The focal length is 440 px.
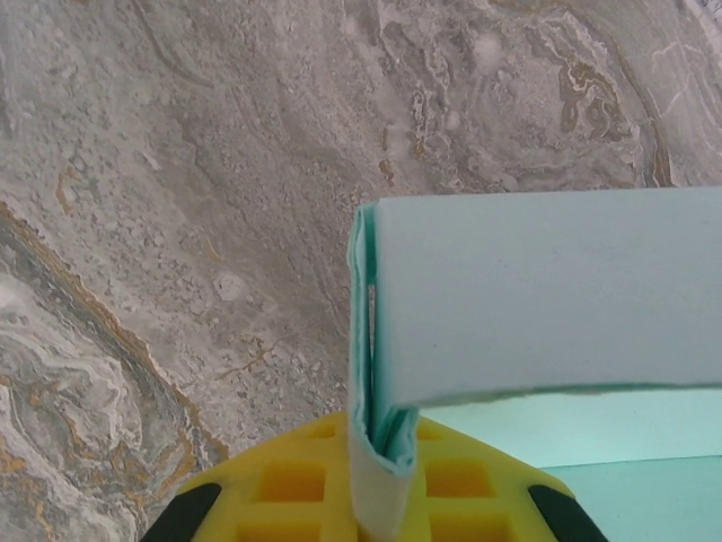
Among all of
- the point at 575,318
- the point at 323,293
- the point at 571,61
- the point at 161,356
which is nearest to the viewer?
the point at 575,318

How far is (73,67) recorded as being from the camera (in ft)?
0.516

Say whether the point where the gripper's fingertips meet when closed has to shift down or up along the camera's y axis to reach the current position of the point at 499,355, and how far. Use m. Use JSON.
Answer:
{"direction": "up", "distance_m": 0.025}

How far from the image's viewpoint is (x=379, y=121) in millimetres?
196

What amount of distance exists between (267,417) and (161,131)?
0.113 meters

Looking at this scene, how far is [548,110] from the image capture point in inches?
9.08

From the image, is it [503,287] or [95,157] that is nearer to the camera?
[503,287]

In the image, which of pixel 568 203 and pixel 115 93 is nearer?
pixel 568 203

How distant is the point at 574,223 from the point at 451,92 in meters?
0.164

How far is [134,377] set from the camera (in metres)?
0.149

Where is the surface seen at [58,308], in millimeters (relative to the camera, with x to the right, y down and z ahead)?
(-102, 12, 145)

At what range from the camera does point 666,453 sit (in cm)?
13.1

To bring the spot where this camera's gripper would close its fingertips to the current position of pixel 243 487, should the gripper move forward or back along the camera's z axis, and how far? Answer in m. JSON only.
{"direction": "back", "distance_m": 0.031}

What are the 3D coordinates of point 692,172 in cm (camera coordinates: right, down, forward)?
(19.5, -6.0, 26.2)

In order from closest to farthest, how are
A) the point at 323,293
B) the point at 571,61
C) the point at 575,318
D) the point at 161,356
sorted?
the point at 575,318
the point at 161,356
the point at 323,293
the point at 571,61

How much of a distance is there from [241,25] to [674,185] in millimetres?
248

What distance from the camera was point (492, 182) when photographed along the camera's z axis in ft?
0.694

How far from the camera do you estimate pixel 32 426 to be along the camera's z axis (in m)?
0.138

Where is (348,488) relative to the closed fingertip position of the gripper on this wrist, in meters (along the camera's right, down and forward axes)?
(-0.004, -0.005, -0.032)

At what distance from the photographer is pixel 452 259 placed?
0.209 feet

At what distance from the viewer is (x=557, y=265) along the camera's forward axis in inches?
2.45

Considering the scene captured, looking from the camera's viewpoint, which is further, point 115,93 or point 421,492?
point 115,93

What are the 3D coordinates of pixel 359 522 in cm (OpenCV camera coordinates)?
(-0.1, 3.1, 5.4)

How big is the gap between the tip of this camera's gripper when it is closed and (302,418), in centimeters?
8.0

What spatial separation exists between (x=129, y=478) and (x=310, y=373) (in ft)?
0.226

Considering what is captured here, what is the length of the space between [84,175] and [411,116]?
13.4 cm

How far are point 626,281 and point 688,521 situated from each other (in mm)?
113
